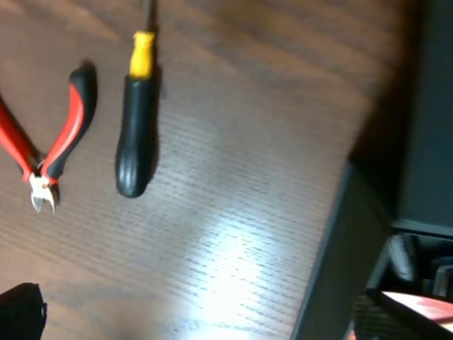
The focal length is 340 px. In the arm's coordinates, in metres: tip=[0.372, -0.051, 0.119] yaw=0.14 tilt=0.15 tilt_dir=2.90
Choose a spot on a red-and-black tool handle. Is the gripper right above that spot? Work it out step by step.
Red-and-black tool handle: at (84, 75)
Where the gripper would land: (227, 159)
Gap right in the image ≈ -0.088 m
Gap up in the image ≈ 0.050 m
Image right, in the arm's axes = (cos(yaw), sin(yaw)) = (cos(0.14), sin(0.14)) = (0.990, 0.140)
Image up, in the arm's axes = (-sin(yaw), cos(yaw)) = (-0.140, 0.990)
Move = gap right · image right + gap up · image up = -0.088 · (0.990, 0.140) + 0.050 · (-0.140, 0.990) = (-0.094, 0.037) m
Goal = tip + move = (0.372, -0.051) + (-0.094, 0.037) = (0.278, -0.014) m
Length of the move = √((-0.094)² + 0.037²) = 0.101 m
Lined up (within 0.02 m)? 0.101 ≥ 0.02, so no
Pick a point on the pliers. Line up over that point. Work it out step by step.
Pliers: at (42, 172)
Where the gripper would land: (227, 159)
Gap right in the image ≈ -0.126 m
Gap up in the image ≈ -0.015 m
Image right, in the arm's axes = (cos(yaw), sin(yaw)) = (cos(0.14), sin(0.14)) = (0.990, 0.140)
Image up, in the arm's axes = (-sin(yaw), cos(yaw)) = (-0.140, 0.990)
Move = gap right · image right + gap up · image up = -0.126 · (0.990, 0.140) + (-0.015) · (-0.140, 0.990) = (-0.123, -0.032) m
Goal = tip + move = (0.372, -0.051) + (-0.123, -0.032) = (0.249, -0.083) m
Length of the move = √((-0.123)² + (-0.032)²) = 0.127 m
Lined up to begin with (within 0.02 m)? 0.127 ≥ 0.02, so no
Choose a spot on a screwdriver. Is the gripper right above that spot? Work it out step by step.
Screwdriver: at (137, 146)
Where the gripper would land: (227, 159)
Gap right in the image ≈ -0.054 m
Gap up in the image ≈ 0.011 m
Image right, in the arm's axes = (cos(yaw), sin(yaw)) = (cos(0.14), sin(0.14)) = (0.990, 0.140)
Image up, in the arm's axes = (-sin(yaw), cos(yaw)) = (-0.140, 0.990)
Move = gap right · image right + gap up · image up = -0.054 · (0.990, 0.140) + 0.011 · (-0.140, 0.990) = (-0.055, 0.003) m
Goal = tip + move = (0.372, -0.051) + (-0.055, 0.003) = (0.317, -0.048) m
Length of the move = √((-0.055)² + 0.003²) = 0.055 m
Lined up (within 0.02 m)? 0.055 ≥ 0.02, so no
